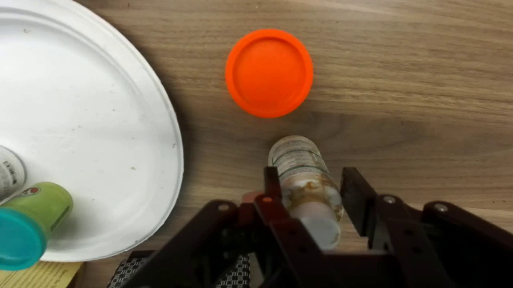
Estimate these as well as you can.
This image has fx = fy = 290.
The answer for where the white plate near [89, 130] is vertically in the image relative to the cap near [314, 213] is up.
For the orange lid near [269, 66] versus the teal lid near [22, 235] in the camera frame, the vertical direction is up.
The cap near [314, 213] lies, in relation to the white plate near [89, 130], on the right side of it in the image.
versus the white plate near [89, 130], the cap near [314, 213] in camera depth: closer
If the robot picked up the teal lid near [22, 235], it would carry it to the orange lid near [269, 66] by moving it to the right in the frame.
